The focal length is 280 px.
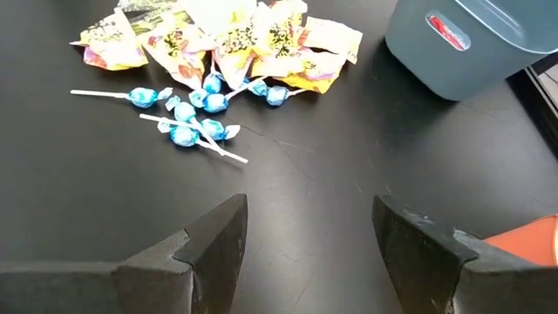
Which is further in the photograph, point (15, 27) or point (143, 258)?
point (15, 27)

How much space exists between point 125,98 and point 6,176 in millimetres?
117

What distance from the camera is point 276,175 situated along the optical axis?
29.2 cm

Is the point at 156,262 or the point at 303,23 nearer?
the point at 156,262

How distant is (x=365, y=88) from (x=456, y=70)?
10.7 cm

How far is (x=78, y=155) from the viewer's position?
256 mm

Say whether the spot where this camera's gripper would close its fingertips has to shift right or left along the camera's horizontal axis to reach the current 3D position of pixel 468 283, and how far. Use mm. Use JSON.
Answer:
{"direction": "right", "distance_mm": 28}

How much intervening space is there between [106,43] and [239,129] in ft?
0.50

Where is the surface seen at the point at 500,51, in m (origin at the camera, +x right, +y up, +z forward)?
(0.225, 0.111, 0.290)

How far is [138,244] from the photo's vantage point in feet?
0.78

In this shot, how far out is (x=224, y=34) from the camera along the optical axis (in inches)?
12.03

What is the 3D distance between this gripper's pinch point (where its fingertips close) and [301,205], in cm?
17.8

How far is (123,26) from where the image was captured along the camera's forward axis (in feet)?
0.95

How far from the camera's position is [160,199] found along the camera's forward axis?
0.26 m

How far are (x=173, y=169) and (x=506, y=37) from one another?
1.830ft

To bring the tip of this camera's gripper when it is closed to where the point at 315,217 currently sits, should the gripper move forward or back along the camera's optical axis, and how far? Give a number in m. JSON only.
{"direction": "forward", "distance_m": 0.174}

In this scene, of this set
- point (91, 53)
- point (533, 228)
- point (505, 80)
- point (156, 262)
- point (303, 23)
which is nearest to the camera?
point (156, 262)

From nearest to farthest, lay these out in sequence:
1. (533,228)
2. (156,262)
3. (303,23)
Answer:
(156,262) < (533,228) < (303,23)

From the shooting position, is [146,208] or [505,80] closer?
[146,208]

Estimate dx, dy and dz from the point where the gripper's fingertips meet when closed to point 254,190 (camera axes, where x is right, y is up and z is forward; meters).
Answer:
(-0.039, -0.013, 0.170)

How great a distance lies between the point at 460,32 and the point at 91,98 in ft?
1.30

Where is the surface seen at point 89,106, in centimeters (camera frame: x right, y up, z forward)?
(-19.1, 5.1, 27.7)

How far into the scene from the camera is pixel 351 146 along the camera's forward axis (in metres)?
0.33

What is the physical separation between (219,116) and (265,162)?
0.07 metres

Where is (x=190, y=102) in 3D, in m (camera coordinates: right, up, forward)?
(-0.099, 0.060, 0.302)

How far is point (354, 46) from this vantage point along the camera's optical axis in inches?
14.90

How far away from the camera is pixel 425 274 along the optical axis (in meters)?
0.07
